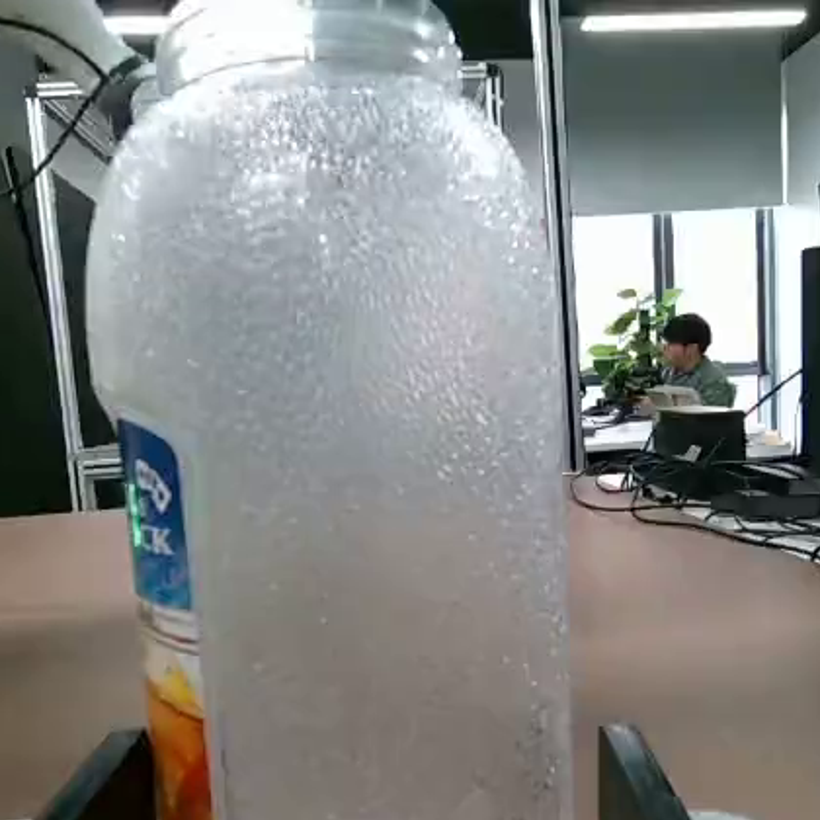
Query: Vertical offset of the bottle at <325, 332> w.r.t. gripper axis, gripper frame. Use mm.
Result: up by 79 mm
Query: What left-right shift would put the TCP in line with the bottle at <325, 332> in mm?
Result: left by 5 mm
